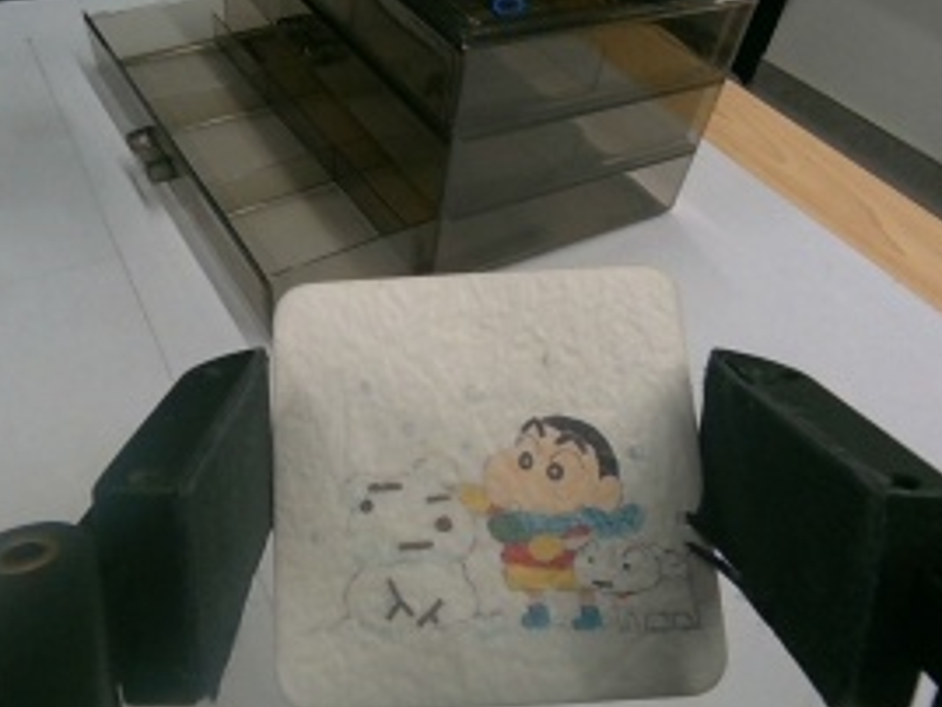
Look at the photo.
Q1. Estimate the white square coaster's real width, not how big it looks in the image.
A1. 4.6 cm.

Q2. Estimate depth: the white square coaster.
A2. 7.9 cm.

